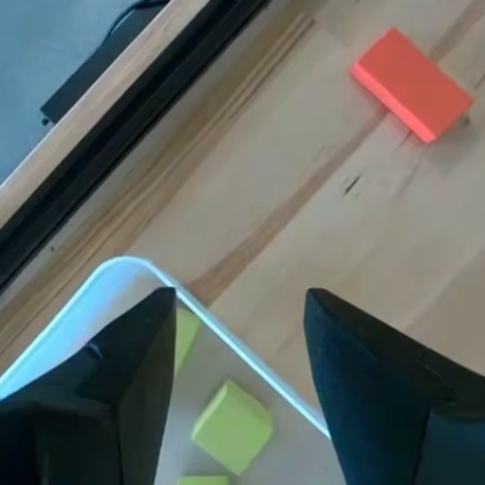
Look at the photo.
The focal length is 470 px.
How much must you move, and which ways, to put your fingers on the orange cube located at x=401, y=76? (Unit: m)
0.095 m to the right; 0.048 m up; 0.168 m forward
How far ahead of the fingertips, along the gripper's axis, is the yellow-green block located at x=233, y=429? (Unit: m)
about 0.088 m
In the end effector frame, what up/down move lines me up with the yellow-green block located at x=233, y=429? (Unit: m)
0.118 m down
